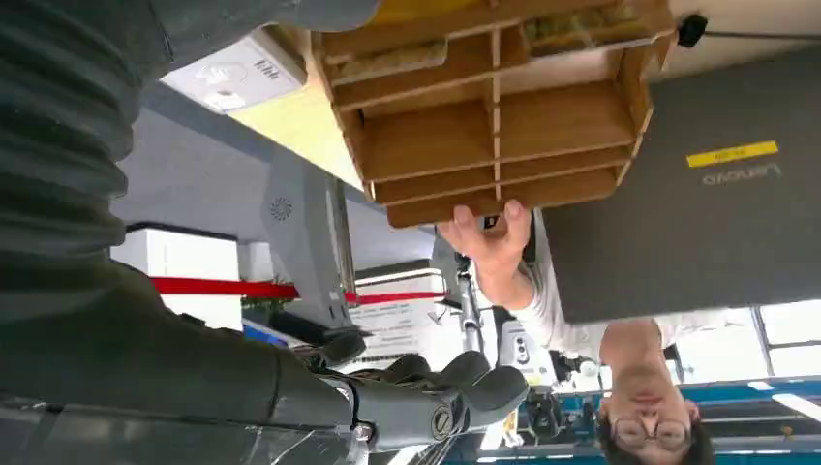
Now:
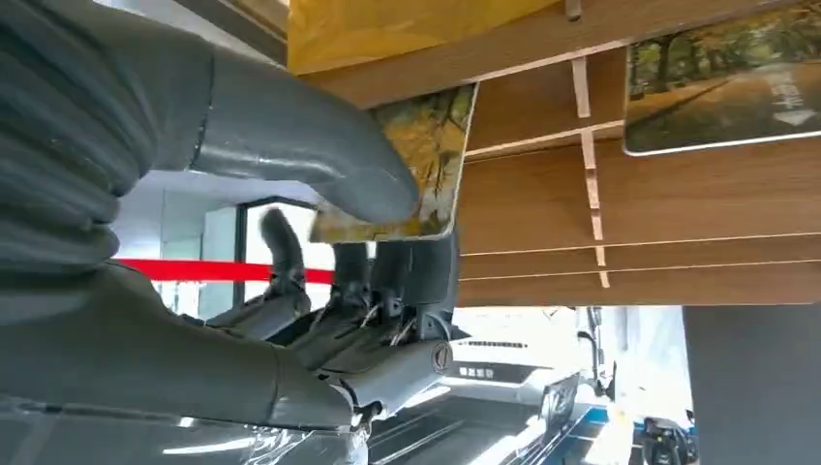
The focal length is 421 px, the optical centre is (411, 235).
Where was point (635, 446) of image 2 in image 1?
[521, 414]
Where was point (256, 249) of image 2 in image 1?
hidden
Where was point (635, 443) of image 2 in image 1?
[521, 412]
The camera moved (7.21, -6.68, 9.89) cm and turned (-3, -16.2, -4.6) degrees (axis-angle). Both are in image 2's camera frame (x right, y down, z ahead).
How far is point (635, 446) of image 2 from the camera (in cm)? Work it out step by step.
Same point in image 1: (521, 414)
Lens distortion: small
Without the rotation = (521, 414) rotated by (3, 16.2, 4.6) degrees = (642, 422)
Disparity in y = 422 - 446 = -24 px
Pixels from centre = 422 - 235 = 187 px
Depth = (focal length * move down - pixels from centre * move ahead) / disparity = (421 * (-6.68) - 187 * 9.89) / (-24) = (-2812.28 - 1849.43) / (-24) = -4661.71 / (-24) = 194.2 cm
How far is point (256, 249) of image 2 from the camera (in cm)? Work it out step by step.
Same point in image 1: hidden, so can't triangulate
Estimated depth ~ 353.8 cm
